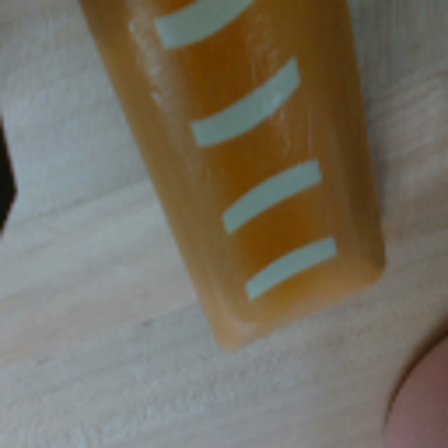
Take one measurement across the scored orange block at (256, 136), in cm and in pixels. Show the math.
Real size ≈ 5.0 cm
Opposite edges: (152, 178), (360, 95)
Apparent size = √((360 − 152)² + (178 − 95)²) = 224 px
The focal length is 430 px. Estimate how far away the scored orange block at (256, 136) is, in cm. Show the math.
Depth = focal length × real size ÷ apparent size = 430 × 5.0 ÷ 224 = 9.6 cm
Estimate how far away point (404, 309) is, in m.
0.141
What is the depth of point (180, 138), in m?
0.094
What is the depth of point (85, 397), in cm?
15.2
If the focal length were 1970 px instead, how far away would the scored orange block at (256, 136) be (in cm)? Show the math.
Depth = focal length × real size ÷ apparent size = 1970 × 5.0 ÷ 224 = 44.0 cm
